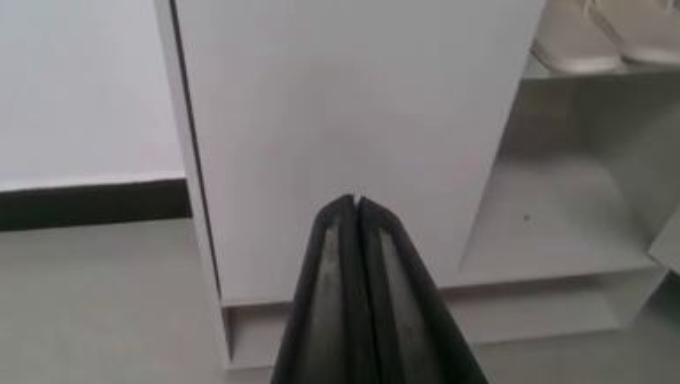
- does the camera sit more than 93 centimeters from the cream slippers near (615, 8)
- No
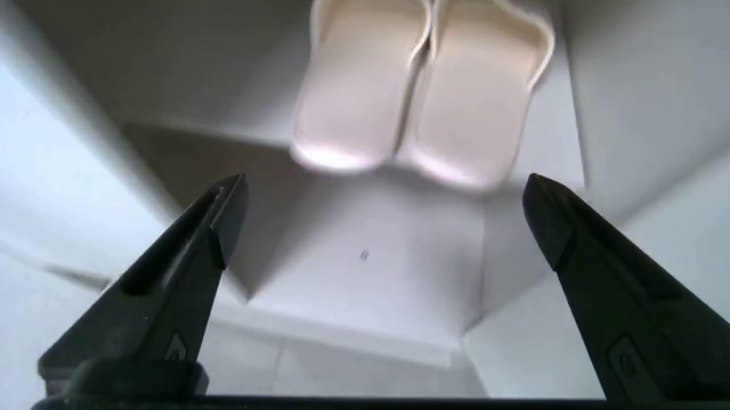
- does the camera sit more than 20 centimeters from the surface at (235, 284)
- Yes
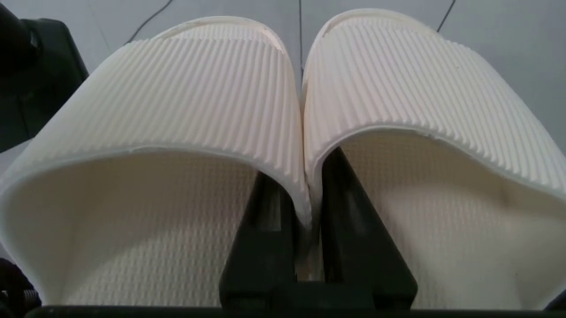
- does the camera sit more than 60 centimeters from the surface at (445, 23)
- No
